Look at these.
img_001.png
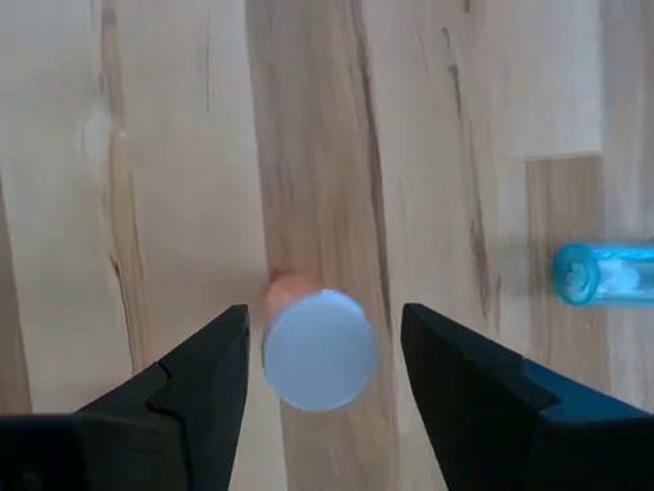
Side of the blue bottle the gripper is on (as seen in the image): left
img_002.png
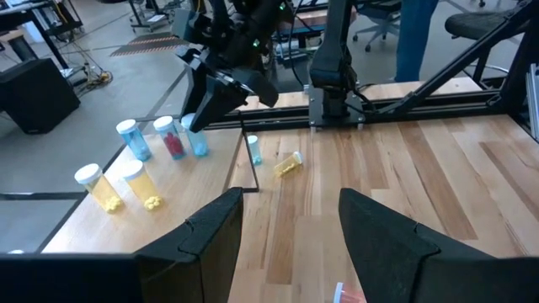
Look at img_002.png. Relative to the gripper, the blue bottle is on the left.
